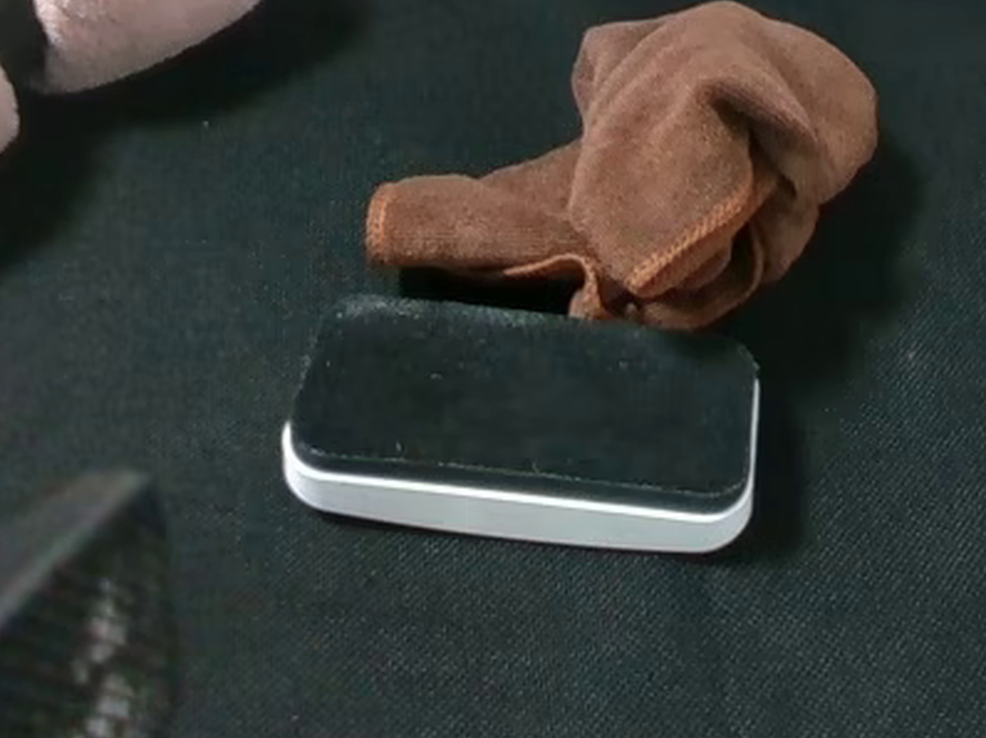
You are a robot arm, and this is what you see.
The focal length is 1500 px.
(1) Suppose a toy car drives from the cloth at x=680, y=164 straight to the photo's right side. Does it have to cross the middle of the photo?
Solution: no
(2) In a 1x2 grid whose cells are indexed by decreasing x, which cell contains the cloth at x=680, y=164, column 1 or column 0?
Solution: column 0
